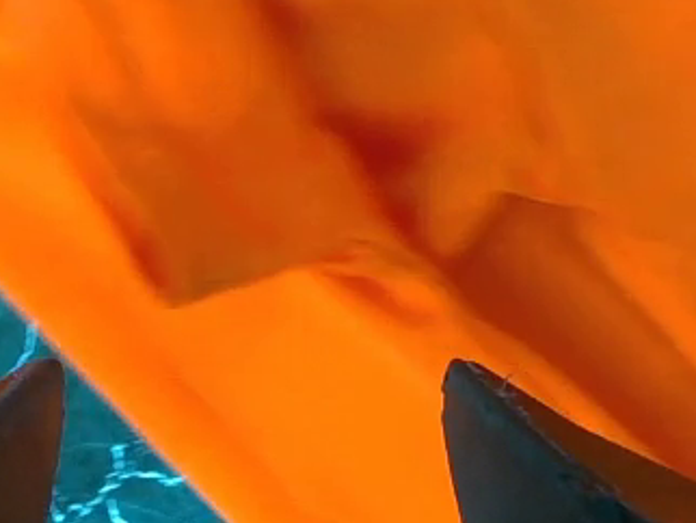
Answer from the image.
Query: Would the hand remain short of the orange cloth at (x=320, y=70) following a 5.6 centimetres forward move along its axis?
Result: yes
Query: Which way should the end effector shift to line up with the orange cloth, left or right?
Result: right
